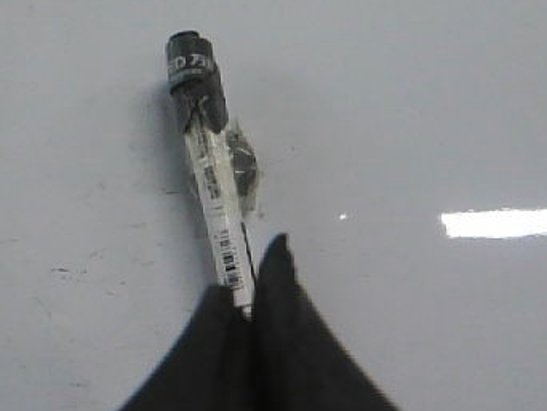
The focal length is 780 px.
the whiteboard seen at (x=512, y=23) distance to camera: 34cm
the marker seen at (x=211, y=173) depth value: 31cm
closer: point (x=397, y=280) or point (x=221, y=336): Point (x=221, y=336)
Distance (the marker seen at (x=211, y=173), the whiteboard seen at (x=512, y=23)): 15cm
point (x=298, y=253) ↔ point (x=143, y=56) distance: 11cm
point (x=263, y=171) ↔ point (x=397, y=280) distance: 7cm
